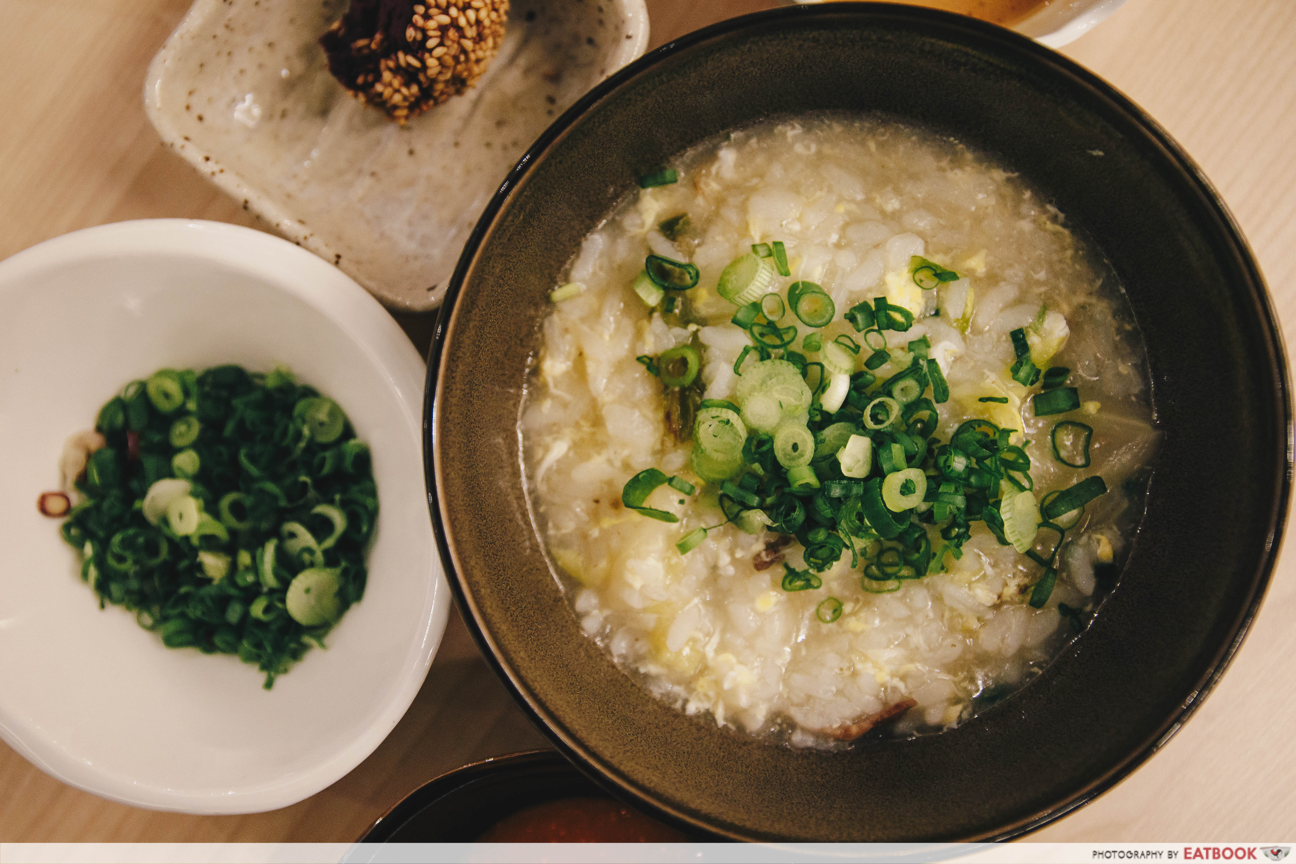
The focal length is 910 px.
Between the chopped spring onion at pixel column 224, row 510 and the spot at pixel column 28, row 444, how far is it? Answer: 4.2 centimeters
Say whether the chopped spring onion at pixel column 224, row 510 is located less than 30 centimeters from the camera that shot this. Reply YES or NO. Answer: YES
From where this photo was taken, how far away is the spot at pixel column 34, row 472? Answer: 19.1 centimeters
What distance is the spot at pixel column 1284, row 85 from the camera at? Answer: 19.4 centimeters
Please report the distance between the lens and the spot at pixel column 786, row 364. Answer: 16.4 centimeters
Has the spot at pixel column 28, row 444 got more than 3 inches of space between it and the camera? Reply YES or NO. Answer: YES
